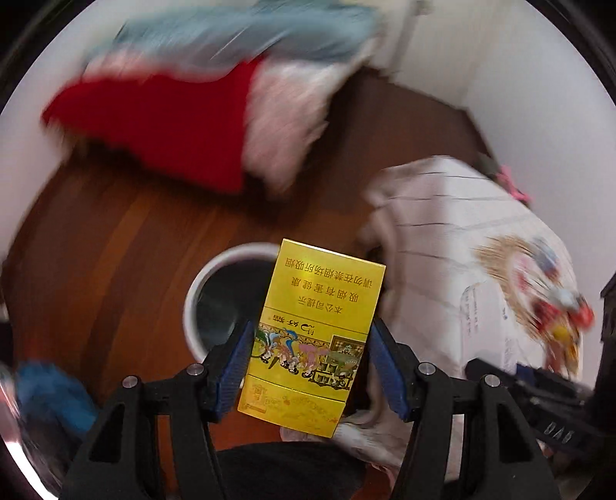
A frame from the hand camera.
| the yellow box located at (322, 299) depth value | 11.5 centimeters |
| the yellow box located at (322, 299) real width | 5.4 centimeters |
| sensor-to-white round trash bin located at (227, 292) distance | 50.0 centimeters |
| true distance the white round trash bin located at (227, 292) to the yellow box located at (322, 299) | 43.1 centimeters |
